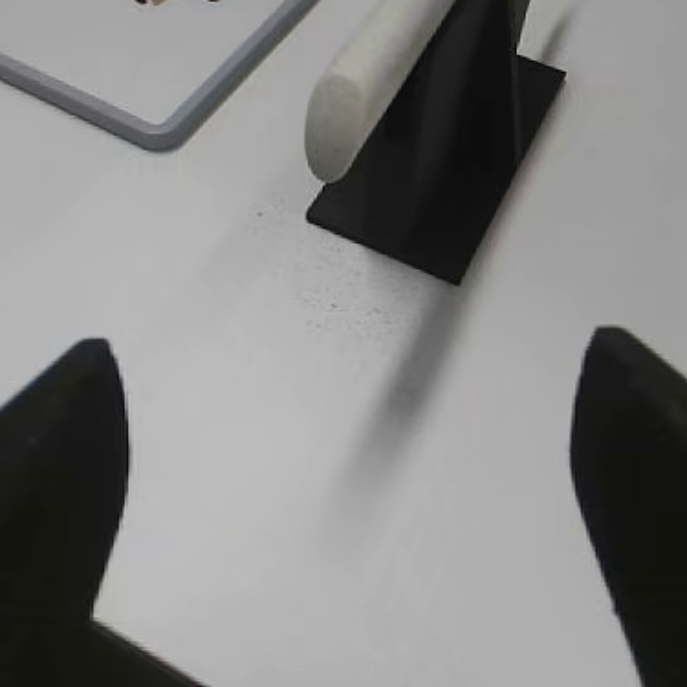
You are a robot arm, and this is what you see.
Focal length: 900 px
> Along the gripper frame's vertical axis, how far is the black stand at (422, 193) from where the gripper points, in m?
0.083 m down
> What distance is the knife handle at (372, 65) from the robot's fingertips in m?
0.162 m
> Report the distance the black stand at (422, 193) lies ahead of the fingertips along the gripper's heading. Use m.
0.264 m
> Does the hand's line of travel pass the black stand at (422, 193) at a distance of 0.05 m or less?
no
